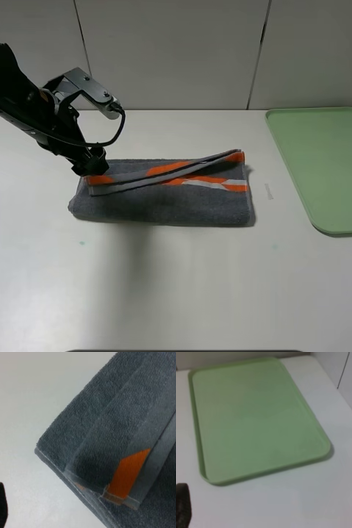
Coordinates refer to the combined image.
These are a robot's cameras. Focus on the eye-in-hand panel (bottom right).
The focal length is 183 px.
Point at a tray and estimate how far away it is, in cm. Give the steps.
Pixel: (256, 418)
Edge pixels: (195, 429), (310, 409)
Size in the image = sqrt((310 - 195)^2 + (429 - 409)^2) = 117 px
True size: about 28.5 cm
Depth = focal length * true size / size in the image = 183 * 28.5 / 117 = 44.6 cm
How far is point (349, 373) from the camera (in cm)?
44.8
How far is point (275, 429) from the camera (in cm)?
43.4
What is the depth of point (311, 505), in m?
0.34
